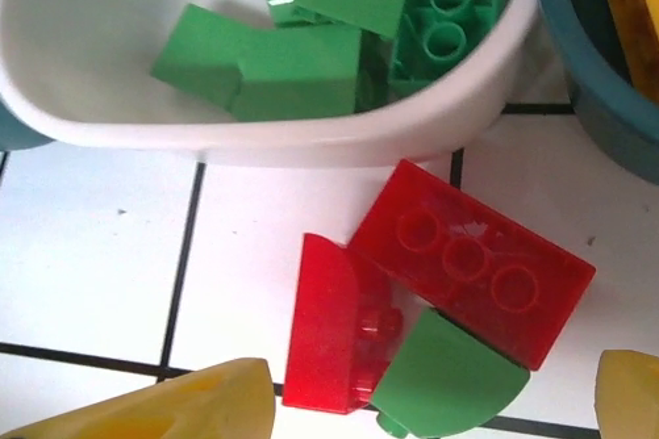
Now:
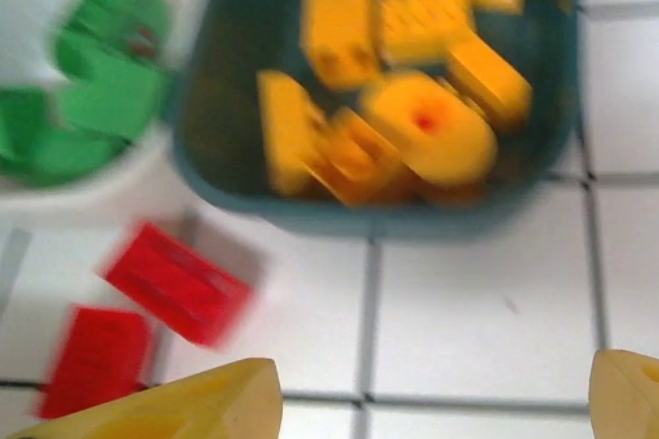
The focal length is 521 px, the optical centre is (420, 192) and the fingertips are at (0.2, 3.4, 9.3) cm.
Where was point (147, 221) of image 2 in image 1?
[405, 161]
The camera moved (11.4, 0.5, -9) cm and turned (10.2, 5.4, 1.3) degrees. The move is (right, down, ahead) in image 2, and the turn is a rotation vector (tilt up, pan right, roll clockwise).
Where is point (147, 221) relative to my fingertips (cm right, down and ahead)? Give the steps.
In image 1: (405, 161)
Lens distortion: small
Without the rotation = (405, 161) rotated by (-10.2, -5.4, -1.3) degrees = (356, 255)
Shift in x = 356 - 147 = 209 px
Pixels from centre = 356 - 420 = -64 px
Depth = (focal length × move right - pixels from centre × move ahead) / shift = (521 × 11.4 - (-64) × (-9)) / 209 = (5939.4 - 576) / 209 = 5363.4 / 209 = 25.7 cm
Right of the camera = (x - centre x) × depth / focal length = (147 - 420) × 25.7 / 521 = -13.5 cm
Down from the camera = (y - centre y) × depth / focal length = (221 - 192) × 25.7 / 521 = 1.4 cm
Offset = (right, down, depth) - fingertips = (-13.5, 1.4, 25.7) - (0.2, 3.4, 9.3) = (-13.7, -2.0, 16.4) cm
If I closed now, would that point be between the fingertips? no
